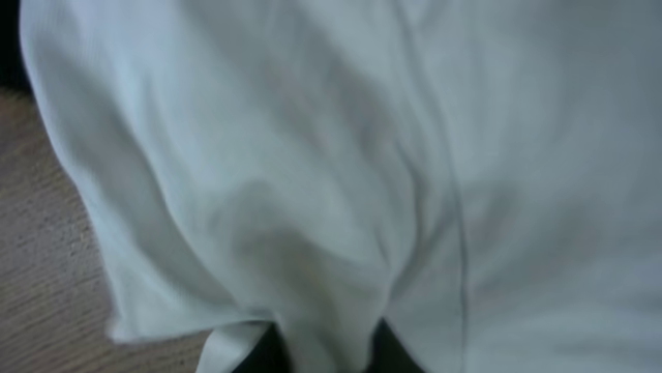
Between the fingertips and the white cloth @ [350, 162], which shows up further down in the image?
the fingertips
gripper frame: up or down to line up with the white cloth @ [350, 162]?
up
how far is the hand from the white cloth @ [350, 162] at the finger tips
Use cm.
4.6 centimeters
